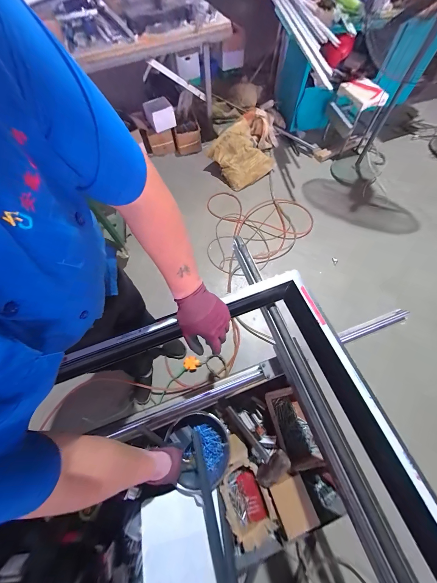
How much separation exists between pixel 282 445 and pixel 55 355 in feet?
2.341

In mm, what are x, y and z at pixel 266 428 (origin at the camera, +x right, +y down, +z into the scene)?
(168, 483, 743)

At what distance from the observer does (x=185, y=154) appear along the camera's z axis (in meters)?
2.339

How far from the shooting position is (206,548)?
0.764 meters

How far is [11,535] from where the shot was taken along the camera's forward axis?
68.9 centimetres

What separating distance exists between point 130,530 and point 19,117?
3.270 ft

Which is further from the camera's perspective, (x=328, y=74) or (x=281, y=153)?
(x=281, y=153)

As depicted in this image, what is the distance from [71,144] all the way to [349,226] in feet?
7.234

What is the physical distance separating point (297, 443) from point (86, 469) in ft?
2.028

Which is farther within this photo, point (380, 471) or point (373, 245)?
point (373, 245)

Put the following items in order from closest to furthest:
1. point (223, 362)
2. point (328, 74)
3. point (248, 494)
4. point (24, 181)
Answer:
point (24, 181) → point (248, 494) → point (223, 362) → point (328, 74)

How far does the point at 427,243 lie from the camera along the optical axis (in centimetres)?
164.9

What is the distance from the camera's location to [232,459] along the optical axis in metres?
0.708

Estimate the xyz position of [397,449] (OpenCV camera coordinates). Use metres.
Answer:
(0.332, 0.292, 0.391)

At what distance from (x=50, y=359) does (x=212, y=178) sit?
227.1 centimetres

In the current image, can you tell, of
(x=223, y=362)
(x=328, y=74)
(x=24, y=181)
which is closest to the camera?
(x=24, y=181)

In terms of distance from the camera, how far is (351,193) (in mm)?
2010

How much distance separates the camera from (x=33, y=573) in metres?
0.586

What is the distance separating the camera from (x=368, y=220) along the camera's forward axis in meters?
1.891

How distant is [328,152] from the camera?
2.265 metres

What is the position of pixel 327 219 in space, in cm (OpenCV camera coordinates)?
(102.8, -68.1, 198.9)

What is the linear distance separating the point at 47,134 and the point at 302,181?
2438 millimetres

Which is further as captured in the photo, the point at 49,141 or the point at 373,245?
the point at 373,245
